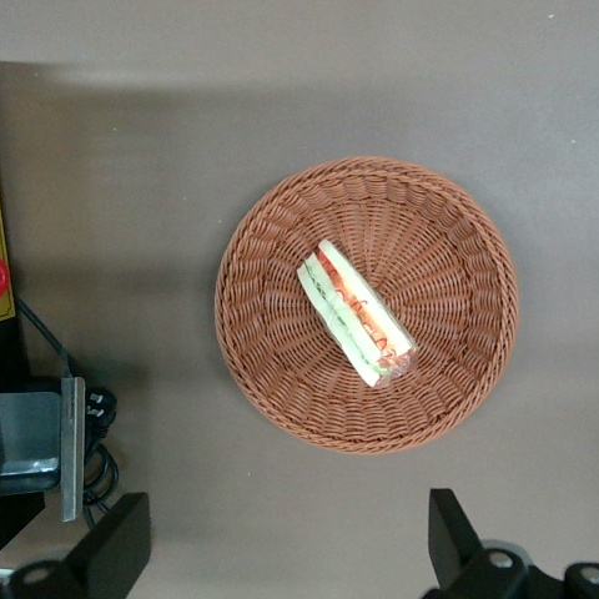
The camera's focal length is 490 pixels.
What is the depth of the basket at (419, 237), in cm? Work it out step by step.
Real size: about 29.1 cm
Opposite edges: (215, 305), (517, 305)
Size in the image = 517 - 215 = 302 px
Distance = focal length * real size / size in the image = 490 * 29.1 / 302 = 47.2 cm
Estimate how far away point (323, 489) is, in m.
0.57
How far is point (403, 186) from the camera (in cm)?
45.5
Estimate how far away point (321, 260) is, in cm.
46.9
